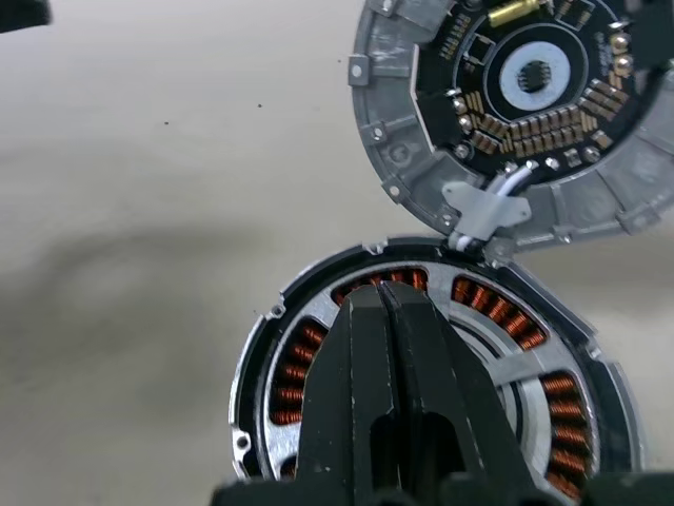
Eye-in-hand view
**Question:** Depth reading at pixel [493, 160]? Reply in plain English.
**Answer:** The depth is 11.1 centimeters.

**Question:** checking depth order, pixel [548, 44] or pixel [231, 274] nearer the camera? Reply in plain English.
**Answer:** Should be pixel [548, 44].

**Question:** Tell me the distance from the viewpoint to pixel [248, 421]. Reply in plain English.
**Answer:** That's 10.1 centimeters.

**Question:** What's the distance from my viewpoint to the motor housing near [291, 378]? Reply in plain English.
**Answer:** Somewhere near 10.2 centimeters.

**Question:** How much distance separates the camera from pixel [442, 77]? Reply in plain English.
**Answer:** Maybe 10.7 centimeters.

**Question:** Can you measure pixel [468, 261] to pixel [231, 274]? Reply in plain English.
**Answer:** Somewhere around 8.5 centimeters.

